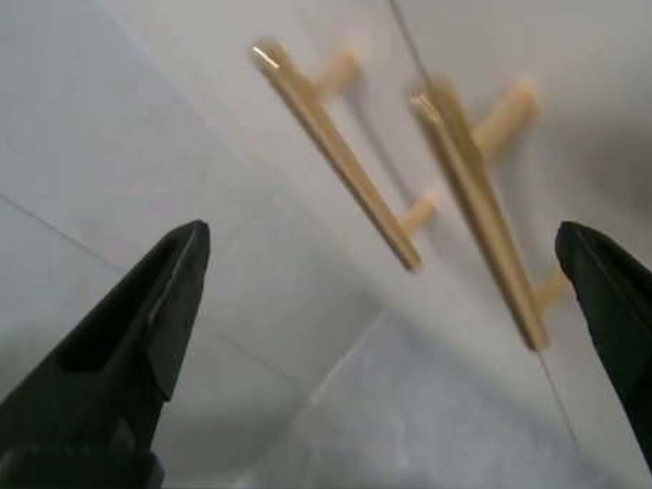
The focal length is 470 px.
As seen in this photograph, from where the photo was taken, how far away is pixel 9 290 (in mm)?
573

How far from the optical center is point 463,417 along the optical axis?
2.459 ft

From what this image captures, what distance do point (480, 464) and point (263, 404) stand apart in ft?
1.272

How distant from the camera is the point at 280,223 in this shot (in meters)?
0.725

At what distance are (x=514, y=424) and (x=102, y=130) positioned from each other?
2.328ft

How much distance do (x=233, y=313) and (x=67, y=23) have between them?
1.443ft

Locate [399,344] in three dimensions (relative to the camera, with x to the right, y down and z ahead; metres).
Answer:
(0.139, 0.188, 0.866)

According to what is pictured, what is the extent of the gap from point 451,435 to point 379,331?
0.756ft

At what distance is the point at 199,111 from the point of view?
1.955 ft

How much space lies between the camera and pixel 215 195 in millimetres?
653

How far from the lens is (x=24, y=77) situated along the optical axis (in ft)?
1.636

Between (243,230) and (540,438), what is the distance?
0.546 m

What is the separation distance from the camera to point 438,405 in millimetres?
778

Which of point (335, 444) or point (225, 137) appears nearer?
point (225, 137)

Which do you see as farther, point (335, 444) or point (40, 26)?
point (335, 444)

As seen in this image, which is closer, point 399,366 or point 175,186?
point 175,186

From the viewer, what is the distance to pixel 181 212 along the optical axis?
638mm

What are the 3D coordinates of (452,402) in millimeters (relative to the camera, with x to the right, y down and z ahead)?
(213, 267, 769)

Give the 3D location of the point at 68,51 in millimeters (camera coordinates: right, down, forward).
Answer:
(-272, -205, 507)

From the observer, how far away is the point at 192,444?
2.659 ft

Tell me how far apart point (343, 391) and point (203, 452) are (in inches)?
10.54
